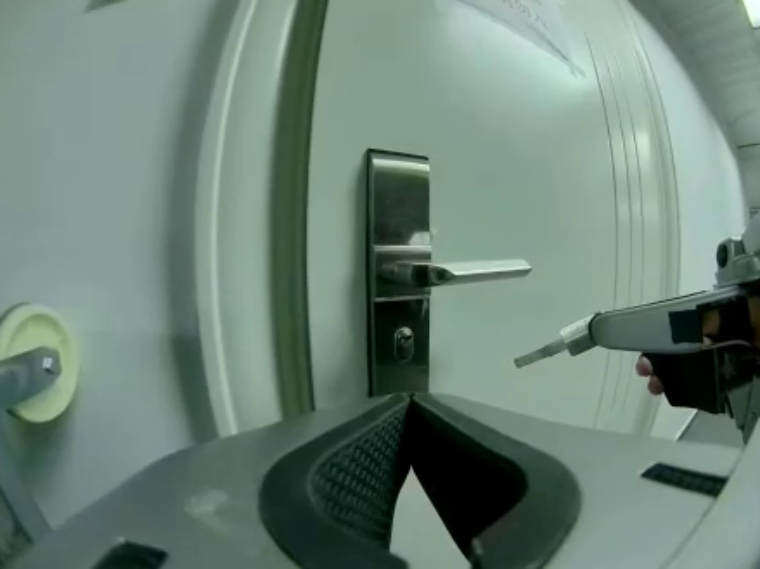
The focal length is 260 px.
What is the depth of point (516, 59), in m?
0.34
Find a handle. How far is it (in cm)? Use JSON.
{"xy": [423, 275], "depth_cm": 22.0}
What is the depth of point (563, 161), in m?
0.37
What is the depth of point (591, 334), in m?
0.17
